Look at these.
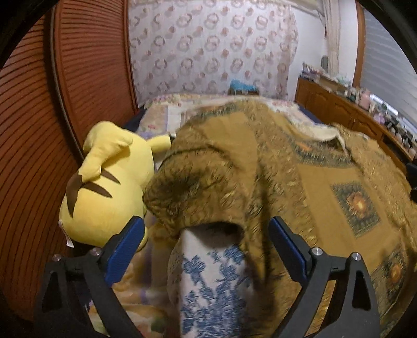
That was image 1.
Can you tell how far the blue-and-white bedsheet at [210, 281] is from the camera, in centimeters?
11.7 cm.

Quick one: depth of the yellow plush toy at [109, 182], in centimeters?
It's roughly 33.2 cm from the lens.

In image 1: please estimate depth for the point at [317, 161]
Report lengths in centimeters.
I'd estimate 22.5 cm.

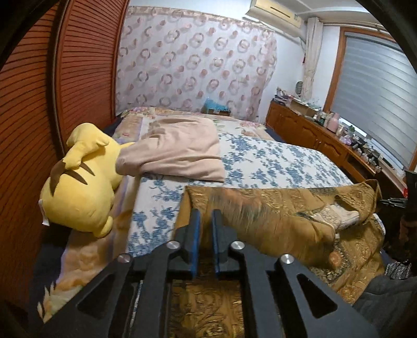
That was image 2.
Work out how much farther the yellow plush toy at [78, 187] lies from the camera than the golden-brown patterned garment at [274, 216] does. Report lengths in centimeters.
16.2 cm more distance.

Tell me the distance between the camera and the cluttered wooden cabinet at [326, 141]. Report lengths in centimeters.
Roughly 130.5 cm from the viewpoint.

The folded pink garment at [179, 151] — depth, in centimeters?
About 28.5 cm.

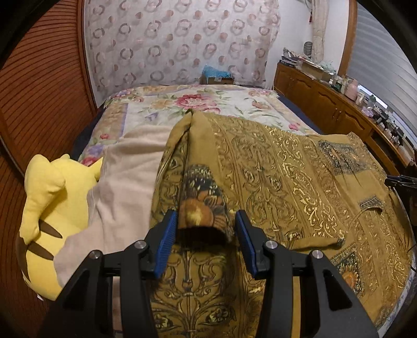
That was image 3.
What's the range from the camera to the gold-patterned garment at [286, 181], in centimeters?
Looks like 18.6 cm.

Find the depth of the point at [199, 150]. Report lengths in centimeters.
The point at [199, 150] sits about 14.7 cm away.

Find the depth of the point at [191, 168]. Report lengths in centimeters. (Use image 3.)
About 13.1 cm from the camera.

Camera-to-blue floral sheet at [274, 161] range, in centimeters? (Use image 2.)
Depth: 40.1 cm.

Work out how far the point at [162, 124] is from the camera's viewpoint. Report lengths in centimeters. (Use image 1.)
It's about 82.5 cm away.

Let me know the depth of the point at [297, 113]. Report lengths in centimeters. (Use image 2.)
The point at [297, 113] sits about 169.0 cm away.

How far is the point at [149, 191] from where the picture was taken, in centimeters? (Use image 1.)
That's 20.3 cm.

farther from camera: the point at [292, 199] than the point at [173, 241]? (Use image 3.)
yes

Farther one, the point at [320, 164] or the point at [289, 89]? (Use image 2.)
It's the point at [289, 89].

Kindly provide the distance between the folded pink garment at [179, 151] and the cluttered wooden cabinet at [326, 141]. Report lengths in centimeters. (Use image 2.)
Close to 166.7 cm.

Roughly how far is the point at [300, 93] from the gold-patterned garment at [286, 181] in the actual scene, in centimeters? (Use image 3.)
That's roughly 185.6 cm.

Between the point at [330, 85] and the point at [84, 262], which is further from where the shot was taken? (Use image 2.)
The point at [330, 85], I'd say.

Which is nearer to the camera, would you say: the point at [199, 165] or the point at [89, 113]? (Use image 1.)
It's the point at [199, 165].

